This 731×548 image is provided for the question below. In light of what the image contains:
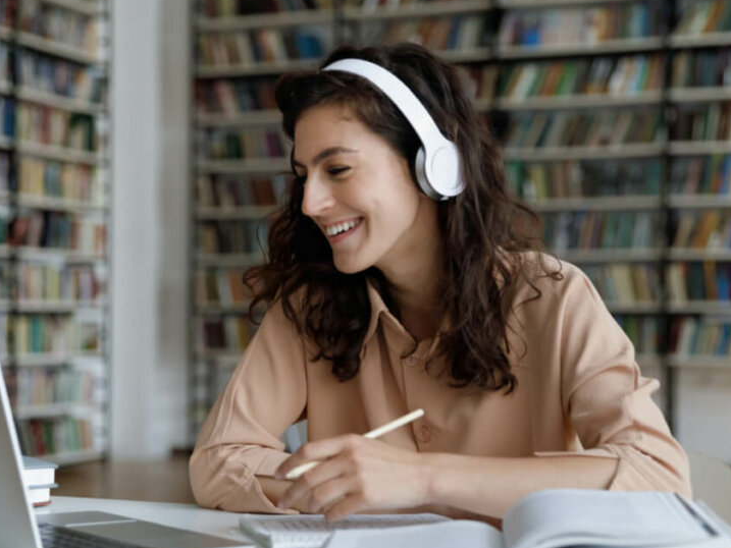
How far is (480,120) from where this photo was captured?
1627mm

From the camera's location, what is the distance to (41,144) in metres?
5.94

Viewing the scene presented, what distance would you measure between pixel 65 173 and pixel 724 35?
137 inches

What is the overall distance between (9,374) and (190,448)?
1487mm

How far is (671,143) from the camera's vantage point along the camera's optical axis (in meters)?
6.00

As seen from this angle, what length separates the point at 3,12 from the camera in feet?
18.6

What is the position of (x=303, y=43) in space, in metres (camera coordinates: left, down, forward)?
(0.36, -1.32, 6.67)

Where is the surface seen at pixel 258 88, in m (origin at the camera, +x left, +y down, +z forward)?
(0.62, -1.09, 6.77)

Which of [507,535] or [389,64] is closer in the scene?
[507,535]

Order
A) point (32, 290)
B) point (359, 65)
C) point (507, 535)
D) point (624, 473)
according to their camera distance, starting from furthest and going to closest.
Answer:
point (32, 290) > point (359, 65) > point (624, 473) > point (507, 535)

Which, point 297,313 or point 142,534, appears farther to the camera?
point 297,313

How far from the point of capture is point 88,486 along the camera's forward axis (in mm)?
5314

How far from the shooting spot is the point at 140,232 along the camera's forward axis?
6716mm

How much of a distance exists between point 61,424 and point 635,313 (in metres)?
3.08

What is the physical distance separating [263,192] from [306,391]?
203 inches

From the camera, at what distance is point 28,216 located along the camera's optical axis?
5.87 metres

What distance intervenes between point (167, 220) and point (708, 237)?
10.1 ft

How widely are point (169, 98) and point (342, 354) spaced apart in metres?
5.62

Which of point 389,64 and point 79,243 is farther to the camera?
point 79,243

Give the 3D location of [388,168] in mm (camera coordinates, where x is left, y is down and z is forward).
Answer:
(-31, -139, 1535)

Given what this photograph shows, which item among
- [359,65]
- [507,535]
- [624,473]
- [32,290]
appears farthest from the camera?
[32,290]

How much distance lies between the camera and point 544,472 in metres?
1.16

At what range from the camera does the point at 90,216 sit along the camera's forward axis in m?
6.46
